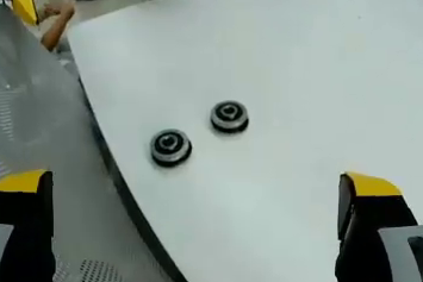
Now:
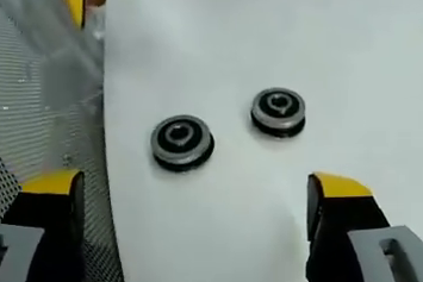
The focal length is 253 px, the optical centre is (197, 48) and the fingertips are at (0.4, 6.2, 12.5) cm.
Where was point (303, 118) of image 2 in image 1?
[246, 118]
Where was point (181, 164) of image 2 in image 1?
[173, 161]
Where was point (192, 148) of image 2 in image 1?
[178, 150]
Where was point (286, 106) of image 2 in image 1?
[234, 113]
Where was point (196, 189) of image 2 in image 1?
[187, 175]
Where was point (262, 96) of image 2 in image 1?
[217, 108]
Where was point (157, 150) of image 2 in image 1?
[155, 153]
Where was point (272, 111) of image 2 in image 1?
[225, 117]
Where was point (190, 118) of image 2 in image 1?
[173, 131]
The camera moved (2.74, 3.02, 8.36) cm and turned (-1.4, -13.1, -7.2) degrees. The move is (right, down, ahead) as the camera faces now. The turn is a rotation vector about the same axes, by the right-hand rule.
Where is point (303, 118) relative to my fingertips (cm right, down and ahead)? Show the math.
Same point in image 1: (246, 118)
Lens distortion: too large to triangulate
Depth ≈ 16.3 cm
Right of the camera ≈ 7.5 cm
Down from the camera ≈ 5.0 cm
Offset = (right, down, depth) − fingertips = (7.5, 5.0, 16.3) − (0.4, 6.2, 12.5) = (7.1, -1.2, 3.8) cm
Between the fingers? no
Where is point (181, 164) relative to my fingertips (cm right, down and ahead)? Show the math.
Same point in image 1: (173, 161)
Lens distortion: significant, but it mostly cancels in the depth
Corrected for the turn = (173, 161) rotated by (1.4, 13.1, 7.2) degrees = (217, 153)
Shift in x = 217 − 181 = 36 px
Pixels from centre = 217 − 197 = 20 px
Depth = (focal length × move right − pixels from centre × move ahead) ÷ shift = (253 × 2.74 − 20 × 8.36) ÷ 36 = (693.22 − 167.2) ÷ 36 = 526.02 ÷ 36 = 14.6 cm
Right of the camera ≈ -1.0 cm
Down from the camera ≈ 7.3 cm
Offset = (right, down, depth) − fingertips = (-1.0, 7.3, 14.6) − (0.4, 6.2, 12.5) = (-1.4, 1.1, 2.1) cm
Between the fingers? no
